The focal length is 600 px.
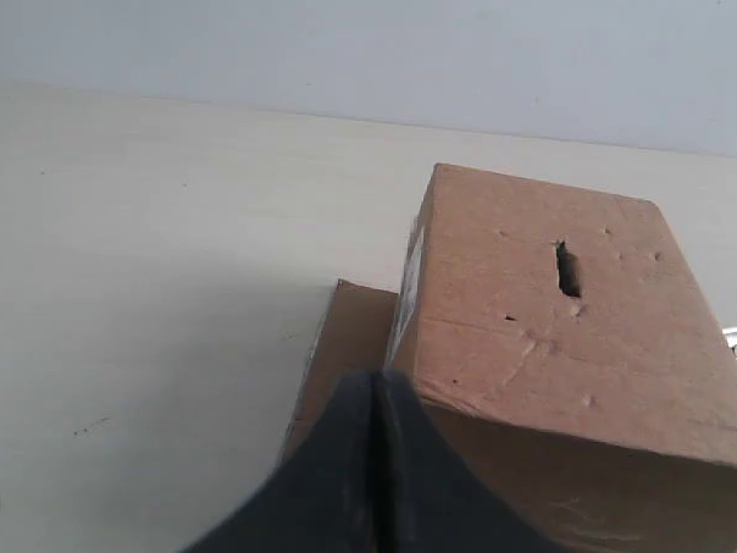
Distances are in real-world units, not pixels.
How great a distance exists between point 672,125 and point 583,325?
1.765ft

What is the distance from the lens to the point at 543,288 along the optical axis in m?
0.276

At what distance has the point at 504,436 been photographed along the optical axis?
215mm

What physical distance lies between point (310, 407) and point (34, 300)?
0.193 m

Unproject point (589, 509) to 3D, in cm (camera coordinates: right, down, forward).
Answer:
(8.4, 8.8, 23.2)

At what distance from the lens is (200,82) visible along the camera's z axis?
64.0 cm

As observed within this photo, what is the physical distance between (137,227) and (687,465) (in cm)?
39.2

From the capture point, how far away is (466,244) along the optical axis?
0.974ft

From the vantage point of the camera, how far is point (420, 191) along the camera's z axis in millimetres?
559

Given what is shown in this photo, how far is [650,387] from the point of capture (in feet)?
0.767

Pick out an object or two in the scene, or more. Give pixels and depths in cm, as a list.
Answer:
- box (533,332): 25.0 cm

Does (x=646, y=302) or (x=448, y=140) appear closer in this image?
(x=646, y=302)

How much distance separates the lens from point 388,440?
9.0 cm

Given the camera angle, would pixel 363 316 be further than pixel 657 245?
Yes

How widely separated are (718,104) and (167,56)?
0.605 metres

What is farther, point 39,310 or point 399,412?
point 39,310

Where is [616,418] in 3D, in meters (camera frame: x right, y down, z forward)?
(0.089, 0.051, 0.219)

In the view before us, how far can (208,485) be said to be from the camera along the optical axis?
11.78 inches
